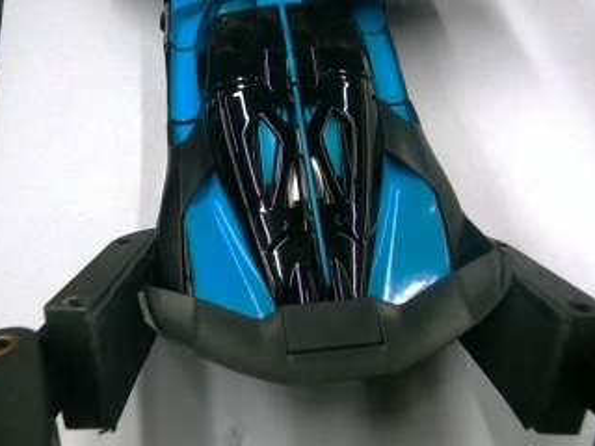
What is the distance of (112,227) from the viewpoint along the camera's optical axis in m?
0.11

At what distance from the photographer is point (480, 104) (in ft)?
0.45

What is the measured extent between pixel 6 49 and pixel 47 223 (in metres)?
0.08

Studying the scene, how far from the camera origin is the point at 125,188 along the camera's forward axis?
117 mm

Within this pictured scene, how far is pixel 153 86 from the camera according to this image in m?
0.13

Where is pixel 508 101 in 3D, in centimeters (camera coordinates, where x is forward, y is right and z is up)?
(13.8, 6.9, 4.0)

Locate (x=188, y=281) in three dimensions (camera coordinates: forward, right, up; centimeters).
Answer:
(7.2, -2.0, -1.1)

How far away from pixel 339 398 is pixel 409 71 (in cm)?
10.7

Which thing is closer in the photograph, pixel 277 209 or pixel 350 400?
pixel 277 209

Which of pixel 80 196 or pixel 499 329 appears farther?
pixel 80 196

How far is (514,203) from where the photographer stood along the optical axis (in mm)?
122

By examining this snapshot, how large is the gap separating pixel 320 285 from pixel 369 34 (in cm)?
6.5

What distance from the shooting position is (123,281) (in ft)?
0.22

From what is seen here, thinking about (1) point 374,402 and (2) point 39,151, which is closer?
(1) point 374,402

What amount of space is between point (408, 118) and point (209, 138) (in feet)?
0.14

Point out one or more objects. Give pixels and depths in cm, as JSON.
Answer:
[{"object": "car", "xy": [298, 157], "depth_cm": 8.2}]

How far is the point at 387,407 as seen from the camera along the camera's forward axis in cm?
9.8

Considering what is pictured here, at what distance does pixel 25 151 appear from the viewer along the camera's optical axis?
121 mm
